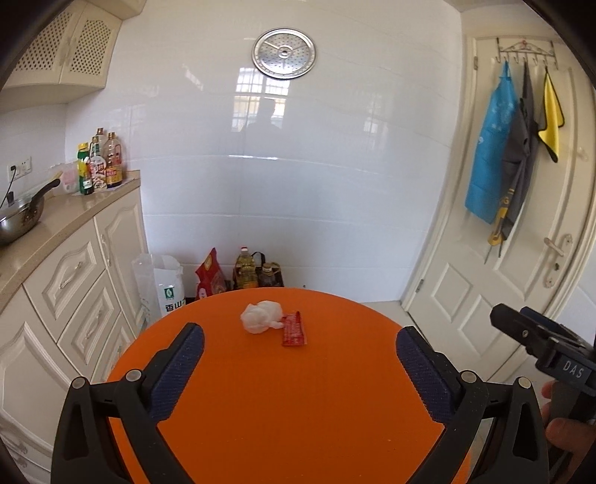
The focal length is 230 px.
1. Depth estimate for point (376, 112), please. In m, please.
Approx. 0.989 metres
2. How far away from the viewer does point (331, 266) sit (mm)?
Approx. 1435 millimetres
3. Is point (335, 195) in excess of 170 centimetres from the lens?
Nope
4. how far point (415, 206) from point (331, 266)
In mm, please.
Approx. 656 millimetres
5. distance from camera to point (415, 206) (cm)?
Approx. 130.9 centimetres
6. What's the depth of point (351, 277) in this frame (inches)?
Approx. 59.3 inches
